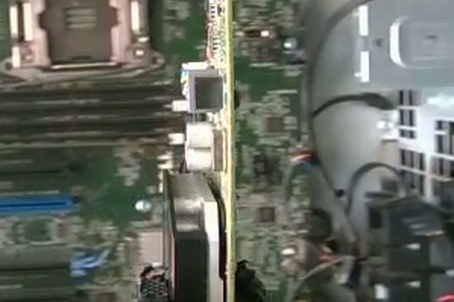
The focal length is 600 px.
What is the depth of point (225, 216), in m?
0.140
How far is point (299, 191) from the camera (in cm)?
38.9
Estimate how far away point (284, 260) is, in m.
0.391
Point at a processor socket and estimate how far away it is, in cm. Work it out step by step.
Location: (78, 11)
Opposite edges: (10, 19), (147, 16)
Apparent size = sqrt((147 - 10)^2 + (19 - 16)^2) = 137 px
True size: about 8.6 cm
Distance from the camera = focal length * true size / apparent size = 600 * 8.6 / 137 = 37.7 cm
